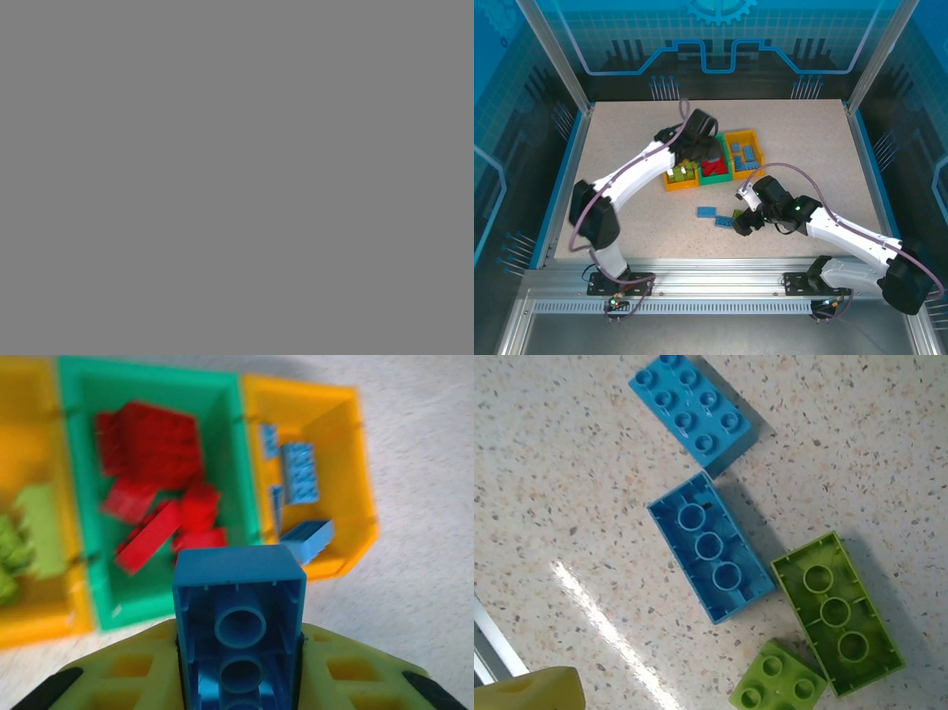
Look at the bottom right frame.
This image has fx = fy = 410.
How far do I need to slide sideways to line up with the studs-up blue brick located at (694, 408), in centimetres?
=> Left by 3.4 centimetres.
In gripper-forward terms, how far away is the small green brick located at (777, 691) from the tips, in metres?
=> 0.057 metres.
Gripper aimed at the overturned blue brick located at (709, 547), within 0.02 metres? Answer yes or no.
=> No.
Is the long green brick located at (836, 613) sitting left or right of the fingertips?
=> Right.
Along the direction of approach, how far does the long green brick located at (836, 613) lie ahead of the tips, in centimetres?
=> 7.7 centimetres.
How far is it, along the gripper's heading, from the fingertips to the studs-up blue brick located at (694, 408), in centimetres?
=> 13.8 centimetres.
